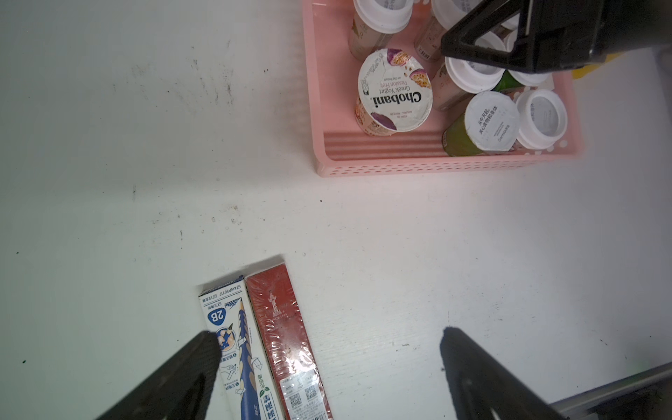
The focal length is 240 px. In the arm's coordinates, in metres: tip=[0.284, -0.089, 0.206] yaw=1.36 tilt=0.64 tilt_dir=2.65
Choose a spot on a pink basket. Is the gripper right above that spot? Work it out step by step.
Pink basket: pixel (348, 152)
Where the gripper would land: (299, 275)
Gap right in the image ≈ 0.063 m
Gap up in the image ≈ 0.149 m
Image right, in the arm's axes = (cos(yaw), sin(yaw)) = (cos(1.36), sin(1.36)) = (0.209, 0.978)
Image up, in the arm's axes = (-sin(yaw), cos(yaw)) = (-0.978, 0.209)
Move = gap right × image right + gap up × image up = 0.063 × (0.209, 0.978) + 0.149 × (-0.978, 0.209) = (-0.133, 0.093) m
Target = tip + move = (0.284, -0.089) + (-0.133, 0.093) = (0.151, 0.004) m
Length of the move = √((-0.133)² + 0.093²) = 0.162 m
Lined up (within 0.02 m)? 0.162 ≥ 0.02, so no
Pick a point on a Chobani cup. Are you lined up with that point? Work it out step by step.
Chobani cup: pixel (393, 107)
Where the gripper would land: (299, 275)
Gap right in the image ≈ 0.100 m
Gap up in the image ≈ 0.179 m
Image right, in the arm's axes = (cos(yaw), sin(yaw)) = (cos(1.36), sin(1.36)) = (0.209, 0.978)
Image up, in the arm's axes = (-sin(yaw), cos(yaw)) = (-0.978, 0.209)
Move = gap right × image right + gap up × image up = 0.100 × (0.209, 0.978) + 0.179 × (-0.978, 0.209) = (-0.154, 0.135) m
Target = tip + move = (0.284, -0.089) + (-0.154, 0.135) = (0.130, 0.046) m
Length of the move = √((-0.154)² + 0.135²) = 0.205 m
Lined up (within 0.02 m)? 0.205 ≥ 0.02, so no
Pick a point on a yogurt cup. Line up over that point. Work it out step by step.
Yogurt cup: pixel (381, 18)
Where the gripper would land: (299, 275)
Gap right in the image ≈ 0.082 m
Gap up in the image ≈ 0.269 m
Image right, in the arm's axes = (cos(yaw), sin(yaw)) = (cos(1.36), sin(1.36)) = (0.209, 0.978)
Image up, in the arm's axes = (-sin(yaw), cos(yaw)) = (-0.978, 0.209)
Move = gap right × image right + gap up × image up = 0.082 × (0.209, 0.978) + 0.269 × (-0.978, 0.209) = (-0.246, 0.136) m
Target = tip + move = (0.284, -0.089) + (-0.246, 0.136) = (0.038, 0.047) m
Length of the move = √((-0.246)² + 0.136²) = 0.281 m
Lined up already (within 0.02 m)? 0.281 ≥ 0.02, so no
